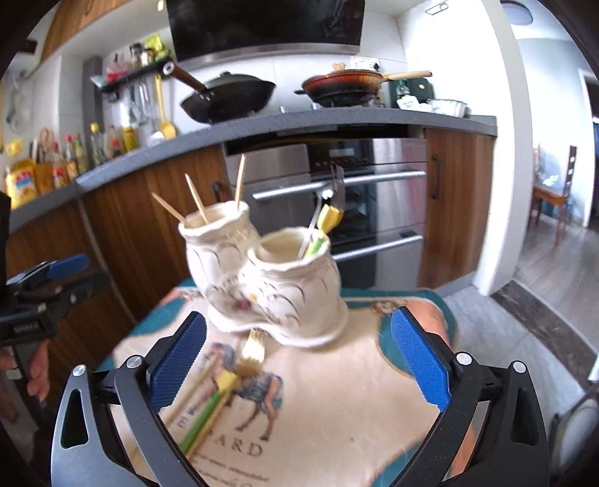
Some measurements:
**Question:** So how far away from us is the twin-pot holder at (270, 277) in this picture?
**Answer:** 20.3 centimeters.

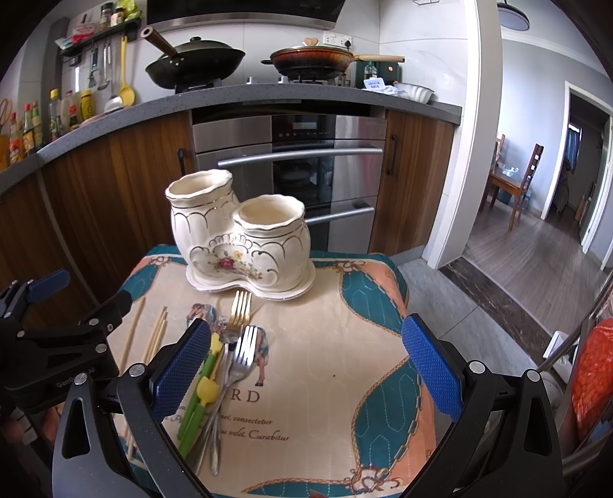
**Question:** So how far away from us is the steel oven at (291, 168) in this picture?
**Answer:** 62.4 centimeters.

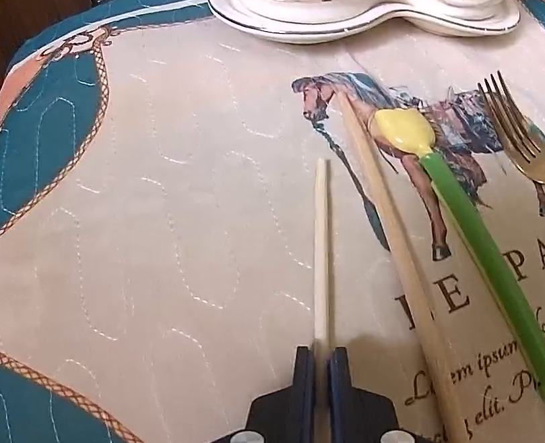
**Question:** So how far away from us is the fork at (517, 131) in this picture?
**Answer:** 17.3 centimeters.

